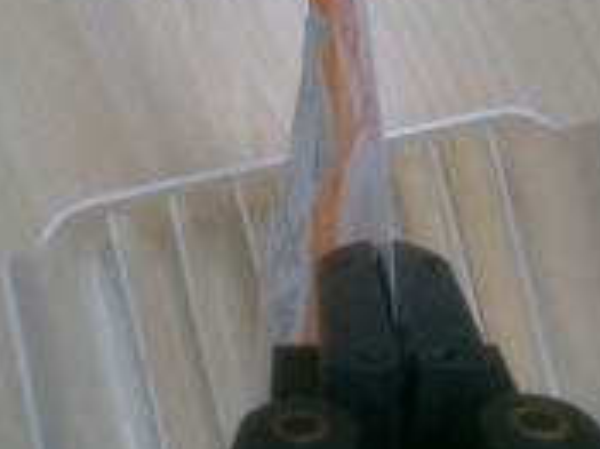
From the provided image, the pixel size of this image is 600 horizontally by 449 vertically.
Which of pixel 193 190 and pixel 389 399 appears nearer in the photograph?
pixel 389 399

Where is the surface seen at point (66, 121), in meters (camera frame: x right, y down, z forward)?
(-0.111, -0.049, 0.357)

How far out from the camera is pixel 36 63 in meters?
0.359

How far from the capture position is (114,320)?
34.6 centimetres

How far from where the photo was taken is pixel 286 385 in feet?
0.281

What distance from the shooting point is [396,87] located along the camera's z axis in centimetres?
36.5

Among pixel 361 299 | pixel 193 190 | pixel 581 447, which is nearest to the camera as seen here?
pixel 581 447

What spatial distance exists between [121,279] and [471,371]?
288 mm

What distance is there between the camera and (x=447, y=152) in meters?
0.352

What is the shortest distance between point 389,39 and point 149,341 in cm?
18.5

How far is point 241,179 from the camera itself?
348 mm

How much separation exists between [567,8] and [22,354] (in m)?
0.300

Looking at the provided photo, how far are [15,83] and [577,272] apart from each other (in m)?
0.275

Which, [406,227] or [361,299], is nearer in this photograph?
[361,299]

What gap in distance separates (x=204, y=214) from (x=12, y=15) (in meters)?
0.133

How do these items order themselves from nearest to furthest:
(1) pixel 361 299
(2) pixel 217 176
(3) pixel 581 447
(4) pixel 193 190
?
(3) pixel 581 447 < (1) pixel 361 299 < (2) pixel 217 176 < (4) pixel 193 190

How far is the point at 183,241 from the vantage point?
0.349 metres

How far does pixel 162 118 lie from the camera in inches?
14.12

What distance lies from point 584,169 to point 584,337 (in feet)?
0.269

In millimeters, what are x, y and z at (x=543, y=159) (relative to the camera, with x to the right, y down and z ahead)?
(109, -29, 332)

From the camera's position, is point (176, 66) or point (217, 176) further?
point (176, 66)

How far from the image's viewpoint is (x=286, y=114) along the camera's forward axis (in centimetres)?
36.1

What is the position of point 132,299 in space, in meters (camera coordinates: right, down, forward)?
(-0.078, 0.035, 0.346)
